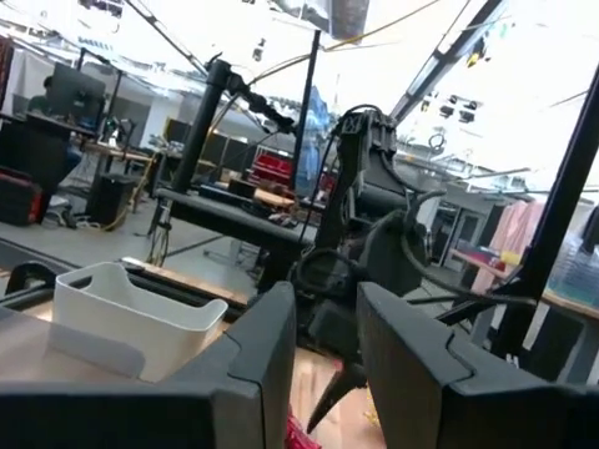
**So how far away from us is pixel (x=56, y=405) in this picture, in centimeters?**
Pixel (x=56, y=405) sits about 3.5 cm away.

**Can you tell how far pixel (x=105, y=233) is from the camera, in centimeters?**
Roughly 415.4 cm from the viewpoint.

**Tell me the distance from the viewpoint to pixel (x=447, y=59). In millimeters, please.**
Maybe 3341 mm.

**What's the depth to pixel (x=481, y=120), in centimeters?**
Around 421.2 cm.

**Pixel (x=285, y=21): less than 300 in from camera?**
yes

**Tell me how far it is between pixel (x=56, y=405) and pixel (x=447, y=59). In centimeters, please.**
They're about 378.6 cm apart.

